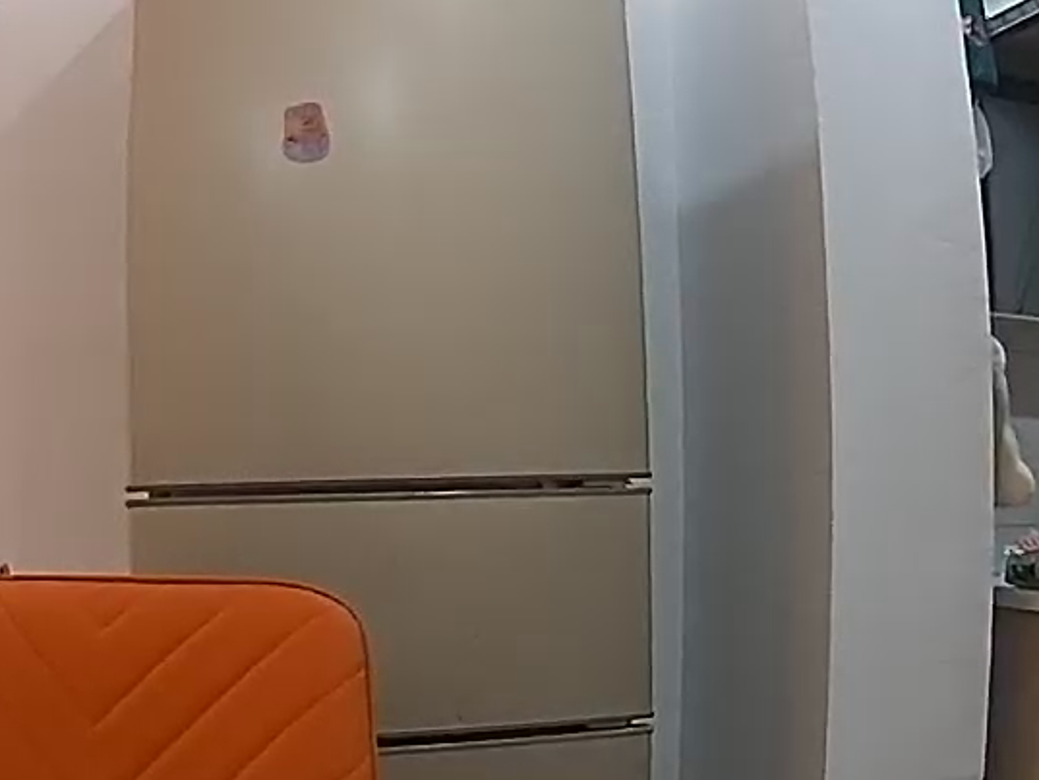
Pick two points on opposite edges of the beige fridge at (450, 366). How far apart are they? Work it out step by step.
Actual size ≈ 50.8 cm
Edges: (130, 371), (643, 364)
Size in the image = √((643 − 130)² + (371 − 364)²) = 513 px
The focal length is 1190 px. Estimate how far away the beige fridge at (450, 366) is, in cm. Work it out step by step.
Distance from the camera = focal length × actual size ÷ size in the image = 1190 × 50.8 ÷ 513 = 117.8 cm
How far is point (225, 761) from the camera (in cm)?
69.4
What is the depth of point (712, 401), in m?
1.628
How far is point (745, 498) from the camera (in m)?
1.529
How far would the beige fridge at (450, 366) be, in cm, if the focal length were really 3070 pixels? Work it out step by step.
Distance from the camera = focal length × actual size ÷ size in the image = 3070 × 50.8 ÷ 513 = 304.0 cm
